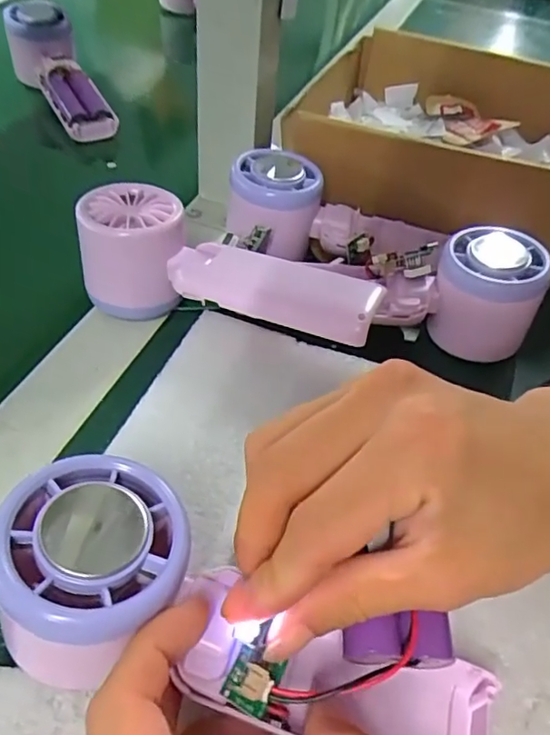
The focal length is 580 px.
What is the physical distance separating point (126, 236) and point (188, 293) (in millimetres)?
40

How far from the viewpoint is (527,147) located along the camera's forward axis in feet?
1.548

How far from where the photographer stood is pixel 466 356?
319mm

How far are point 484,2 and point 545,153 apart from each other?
0.589 meters

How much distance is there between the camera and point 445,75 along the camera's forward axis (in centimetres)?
49.9

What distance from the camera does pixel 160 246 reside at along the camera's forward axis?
296 millimetres

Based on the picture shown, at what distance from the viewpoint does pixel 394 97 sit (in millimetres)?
502

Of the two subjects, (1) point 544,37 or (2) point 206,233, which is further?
(1) point 544,37

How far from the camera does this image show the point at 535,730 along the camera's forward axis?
0.619 feet

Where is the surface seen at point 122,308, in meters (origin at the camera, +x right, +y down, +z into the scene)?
(-0.082, -0.032, 0.312)

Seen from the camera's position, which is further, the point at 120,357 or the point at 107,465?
the point at 120,357

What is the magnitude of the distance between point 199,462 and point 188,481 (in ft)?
0.034

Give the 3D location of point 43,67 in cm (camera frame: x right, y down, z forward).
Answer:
(-19.7, -25.4, 49.6)

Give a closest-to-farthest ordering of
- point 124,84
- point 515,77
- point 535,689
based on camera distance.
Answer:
1. point 535,689
2. point 515,77
3. point 124,84

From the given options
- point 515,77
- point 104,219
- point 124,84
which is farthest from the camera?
point 124,84

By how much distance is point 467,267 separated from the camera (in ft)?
0.970

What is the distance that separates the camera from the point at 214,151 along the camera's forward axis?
404 millimetres

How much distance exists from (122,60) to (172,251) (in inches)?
51.71

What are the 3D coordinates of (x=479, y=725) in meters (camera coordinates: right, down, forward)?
(0.068, 0.119, 0.189)

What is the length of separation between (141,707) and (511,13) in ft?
3.387

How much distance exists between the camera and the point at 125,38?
1.302 meters

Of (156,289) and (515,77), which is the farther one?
(515,77)

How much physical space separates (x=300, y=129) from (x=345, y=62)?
131 mm
